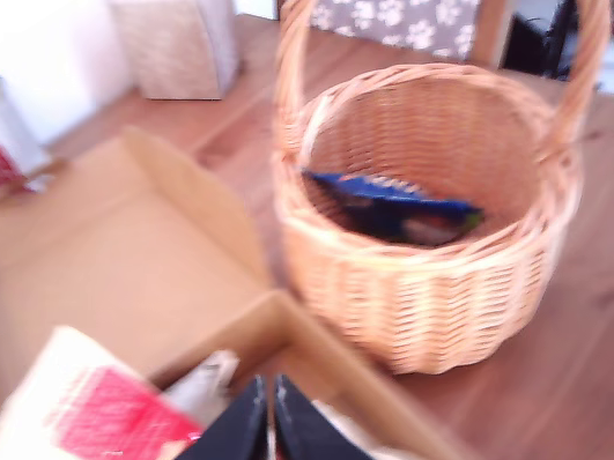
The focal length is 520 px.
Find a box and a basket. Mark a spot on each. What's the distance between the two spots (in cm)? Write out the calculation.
Box: pixel (140, 254), depth ≈ 42.2 cm
Basket: pixel (460, 131), depth ≈ 40.9 cm
Difference in the image plane ≈ 27.0 cm
Depth difference = 42.2 − 40.9 = 1.3 cm
Straight-line distance = √(difference in the image plane² + depth difference²) = √(27.0² + 1.3²) = 27.0 cm
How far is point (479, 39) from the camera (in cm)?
58.7
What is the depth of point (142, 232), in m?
0.44
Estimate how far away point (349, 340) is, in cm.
33.3
